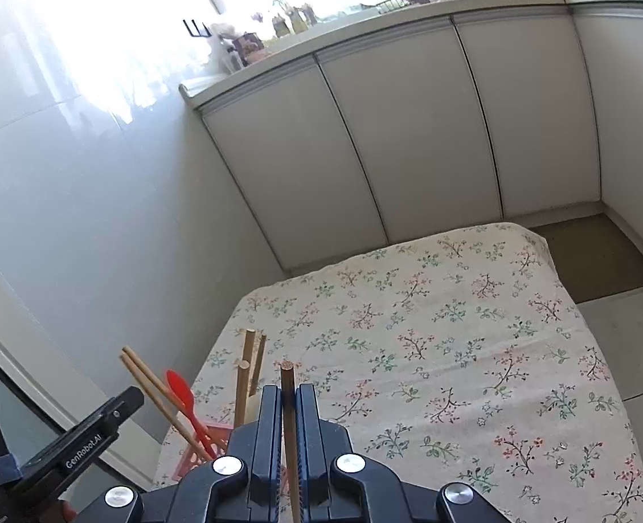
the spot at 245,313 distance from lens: 683 mm
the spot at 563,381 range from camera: 318 mm
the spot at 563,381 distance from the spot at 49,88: 974 mm
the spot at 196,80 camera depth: 1027 mm
